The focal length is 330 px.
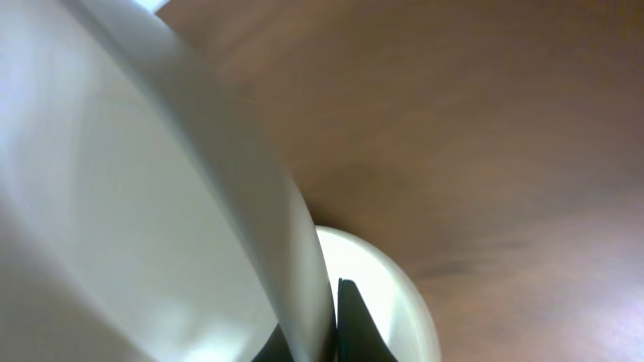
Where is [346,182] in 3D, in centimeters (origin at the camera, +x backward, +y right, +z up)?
(-31.3, 2.6, -0.3)

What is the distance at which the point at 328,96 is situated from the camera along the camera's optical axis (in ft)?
1.063

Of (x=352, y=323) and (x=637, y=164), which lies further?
(x=637, y=164)

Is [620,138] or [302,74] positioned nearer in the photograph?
[620,138]

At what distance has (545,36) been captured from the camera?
26.9cm

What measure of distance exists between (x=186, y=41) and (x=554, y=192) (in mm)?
406

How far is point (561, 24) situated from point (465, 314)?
0.253 m

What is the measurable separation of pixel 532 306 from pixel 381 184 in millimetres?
156

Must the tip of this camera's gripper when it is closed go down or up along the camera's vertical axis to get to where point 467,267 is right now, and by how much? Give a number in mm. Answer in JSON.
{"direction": "down", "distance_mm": 40}

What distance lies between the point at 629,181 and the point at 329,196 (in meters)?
0.237

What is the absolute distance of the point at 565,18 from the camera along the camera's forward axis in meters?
0.266

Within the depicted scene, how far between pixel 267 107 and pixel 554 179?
0.270 meters

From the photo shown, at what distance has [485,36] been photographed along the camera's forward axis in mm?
283

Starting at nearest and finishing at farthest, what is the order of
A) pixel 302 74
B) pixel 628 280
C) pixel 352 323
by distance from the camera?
1. pixel 352 323
2. pixel 628 280
3. pixel 302 74

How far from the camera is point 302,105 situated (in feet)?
1.091

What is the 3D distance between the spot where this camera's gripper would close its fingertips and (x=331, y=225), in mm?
220

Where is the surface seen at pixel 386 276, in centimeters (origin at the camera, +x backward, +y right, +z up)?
(-29.5, 6.1, -8.7)

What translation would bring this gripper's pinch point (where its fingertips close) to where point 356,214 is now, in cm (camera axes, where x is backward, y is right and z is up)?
(-21.3, 3.6, 0.2)

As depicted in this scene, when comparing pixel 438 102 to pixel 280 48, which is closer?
pixel 438 102

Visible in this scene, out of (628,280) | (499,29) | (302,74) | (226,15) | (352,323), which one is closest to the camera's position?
(352,323)

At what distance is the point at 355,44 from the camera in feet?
1.047

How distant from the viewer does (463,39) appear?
0.289 m

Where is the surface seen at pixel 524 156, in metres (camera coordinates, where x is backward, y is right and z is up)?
(-0.268, 0.170, 0.019)

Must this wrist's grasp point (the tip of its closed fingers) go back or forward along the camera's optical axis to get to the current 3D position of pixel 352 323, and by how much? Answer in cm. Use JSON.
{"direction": "back", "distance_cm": 2.7}

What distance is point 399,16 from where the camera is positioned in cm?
30.8

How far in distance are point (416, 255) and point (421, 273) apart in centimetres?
1.5

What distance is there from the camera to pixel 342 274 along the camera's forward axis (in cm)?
30.4
